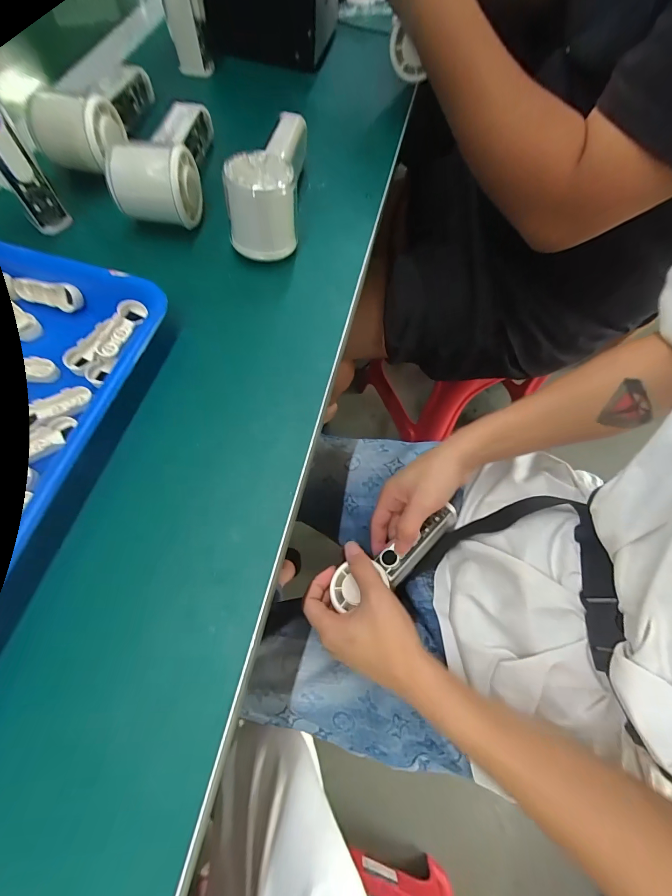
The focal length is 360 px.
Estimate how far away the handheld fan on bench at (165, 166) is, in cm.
33.3
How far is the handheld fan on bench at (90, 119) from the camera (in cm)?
35.3
